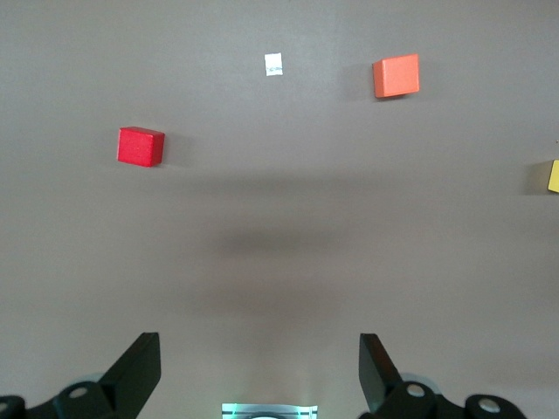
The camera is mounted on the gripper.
Q1. what is distance between pixel (442, 96) and the small tag at (272, 65)
A rough figure will do. Say it as you would aloud.
A1. twenty-six centimetres

Q2. What's the range from the camera to the orange cube at (395, 76)? A rough figure will do. Say it as you would aloud.
A2. forty-seven centimetres

Q3. distance camera pixel (458, 240)
A rough figure will do. Say it as you would aloud.
A3. fifty-eight centimetres

Q4. What is the distance between the camera and pixel (442, 96)? A rough figure will do. Say it as you would aloud.
A4. fifty-one centimetres

Q5. Quick one: the small tag at (272, 65) or pixel (175, 302), which is farther out from the camera?
A5. pixel (175, 302)

Q6. Is pixel (295, 133) at less than 100 centimetres from the camera? (Y/N)
A6. Y

